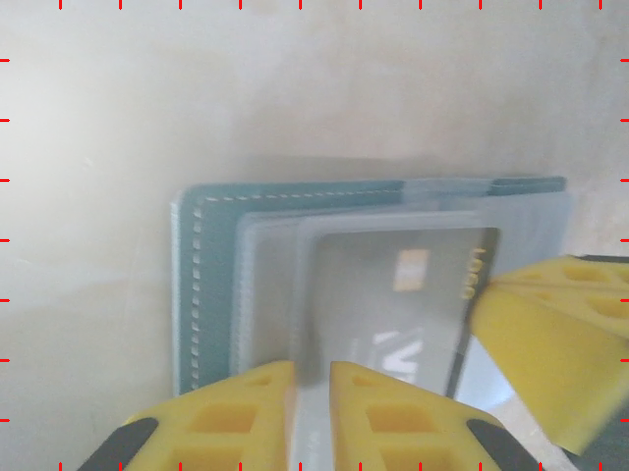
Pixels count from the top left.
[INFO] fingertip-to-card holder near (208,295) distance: 3.5 cm
